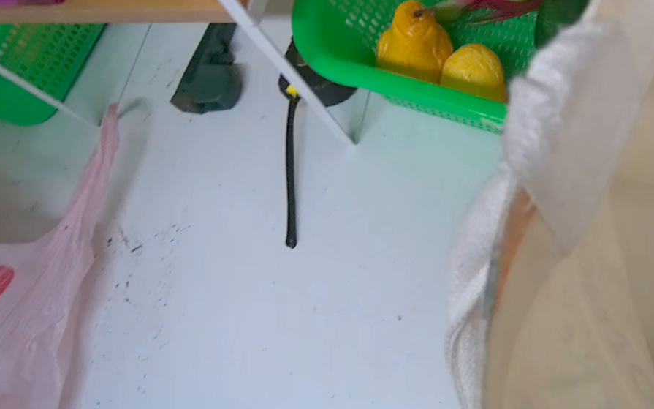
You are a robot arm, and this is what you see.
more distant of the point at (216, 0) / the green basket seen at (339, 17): green basket seen at (339, 17)
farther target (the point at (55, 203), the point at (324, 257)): point at (55, 203)
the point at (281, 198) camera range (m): 0.473
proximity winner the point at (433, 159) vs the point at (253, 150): point at (433, 159)
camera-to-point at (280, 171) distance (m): 0.484
